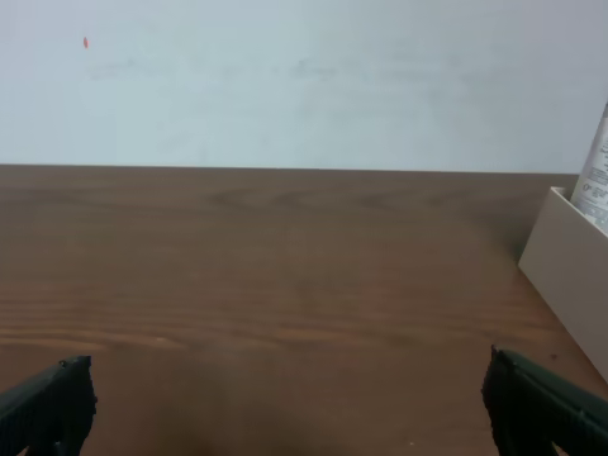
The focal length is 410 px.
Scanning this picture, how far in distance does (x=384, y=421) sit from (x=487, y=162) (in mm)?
493

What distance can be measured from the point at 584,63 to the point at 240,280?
1.832ft

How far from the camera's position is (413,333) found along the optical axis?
0.347 m

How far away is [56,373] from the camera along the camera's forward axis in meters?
0.082

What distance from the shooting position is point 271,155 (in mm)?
604

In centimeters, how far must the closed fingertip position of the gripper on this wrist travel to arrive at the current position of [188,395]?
21.3

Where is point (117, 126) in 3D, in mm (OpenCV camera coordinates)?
(-260, -142, 557)

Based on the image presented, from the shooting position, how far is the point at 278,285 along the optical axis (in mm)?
387

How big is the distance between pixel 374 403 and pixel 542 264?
0.229 m

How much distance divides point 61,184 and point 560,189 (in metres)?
0.578

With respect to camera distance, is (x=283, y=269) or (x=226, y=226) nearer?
(x=283, y=269)

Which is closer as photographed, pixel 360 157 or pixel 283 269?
pixel 283 269

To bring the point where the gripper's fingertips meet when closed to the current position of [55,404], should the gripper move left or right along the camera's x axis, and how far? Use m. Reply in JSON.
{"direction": "left", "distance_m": 0.045}

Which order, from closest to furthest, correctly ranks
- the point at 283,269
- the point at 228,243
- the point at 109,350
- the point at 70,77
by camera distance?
the point at 109,350 → the point at 283,269 → the point at 228,243 → the point at 70,77

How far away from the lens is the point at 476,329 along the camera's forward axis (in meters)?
0.359

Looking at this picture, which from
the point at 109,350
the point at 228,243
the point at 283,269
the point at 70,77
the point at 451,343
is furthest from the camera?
the point at 70,77

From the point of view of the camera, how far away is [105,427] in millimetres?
252

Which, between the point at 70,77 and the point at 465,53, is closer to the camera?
the point at 70,77

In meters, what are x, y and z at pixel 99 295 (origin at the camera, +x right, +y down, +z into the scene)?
(-0.182, 0.060, 0.354)

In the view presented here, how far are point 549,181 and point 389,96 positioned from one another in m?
0.289

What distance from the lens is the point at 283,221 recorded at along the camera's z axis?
48.9 centimetres

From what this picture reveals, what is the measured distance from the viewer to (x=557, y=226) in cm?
38.0

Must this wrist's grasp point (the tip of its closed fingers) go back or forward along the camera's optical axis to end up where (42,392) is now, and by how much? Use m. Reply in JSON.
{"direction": "back", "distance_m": 0.018}

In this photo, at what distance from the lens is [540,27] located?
0.549m

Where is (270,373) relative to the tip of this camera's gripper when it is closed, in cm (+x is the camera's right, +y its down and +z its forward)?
(-1.9, 7.2, 20.5)

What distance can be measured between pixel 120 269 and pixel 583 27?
0.644 meters

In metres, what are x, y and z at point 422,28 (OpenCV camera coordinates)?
(0.151, -0.256, 0.534)
